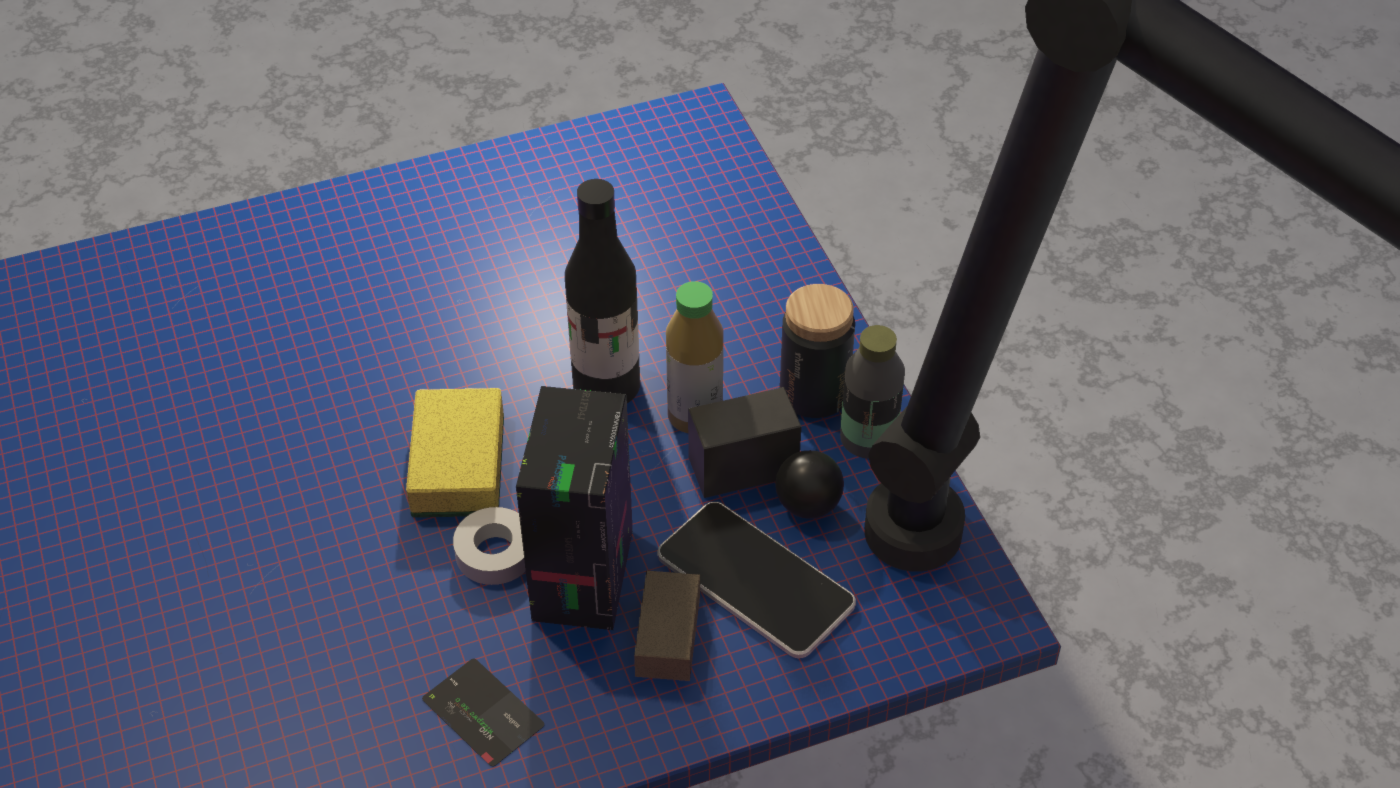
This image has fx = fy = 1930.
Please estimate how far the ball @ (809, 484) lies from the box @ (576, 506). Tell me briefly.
Approximately 0.2 metres.
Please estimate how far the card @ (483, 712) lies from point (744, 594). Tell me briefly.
Approximately 0.2 metres.
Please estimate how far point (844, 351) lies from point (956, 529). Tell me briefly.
Approximately 0.2 metres.
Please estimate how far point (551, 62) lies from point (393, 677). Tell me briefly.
Approximately 1.9 metres.
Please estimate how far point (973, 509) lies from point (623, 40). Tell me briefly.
Approximately 1.8 metres.
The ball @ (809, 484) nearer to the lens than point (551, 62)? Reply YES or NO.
YES
